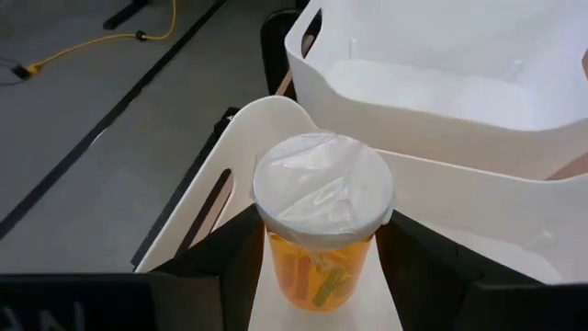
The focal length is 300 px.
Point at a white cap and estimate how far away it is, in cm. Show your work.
Position in the image: (323, 183)
Endpoints: (253, 191), (392, 191)
Apparent size = 392 − 253 = 139 px
Physical size ≈ 4.3 cm
Depth = focal length × physical size / apparent size = 300 × 4.3 / 139 = 9.3 cm
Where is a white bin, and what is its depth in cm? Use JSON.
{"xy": [452, 74], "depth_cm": 27.9}
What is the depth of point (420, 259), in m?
0.07
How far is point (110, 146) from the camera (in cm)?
144.2
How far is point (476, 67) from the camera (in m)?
0.27
